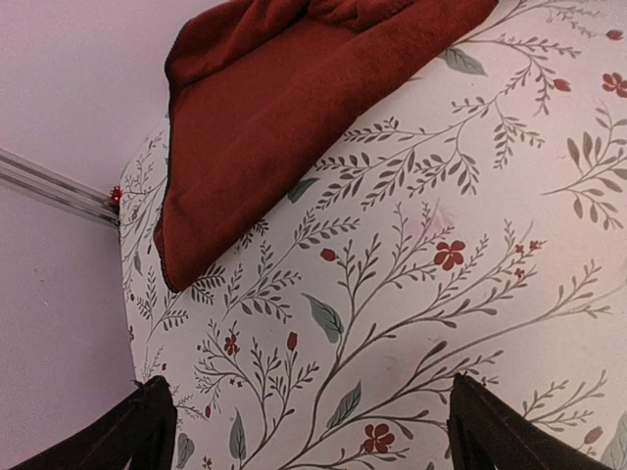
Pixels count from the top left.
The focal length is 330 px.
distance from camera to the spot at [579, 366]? 9.3 centimeters
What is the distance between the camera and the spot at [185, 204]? 24.2 centimeters
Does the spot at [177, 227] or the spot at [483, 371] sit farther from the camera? the spot at [177, 227]
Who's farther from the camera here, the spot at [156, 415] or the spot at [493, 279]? the spot at [493, 279]
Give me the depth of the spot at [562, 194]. 11.6 centimeters
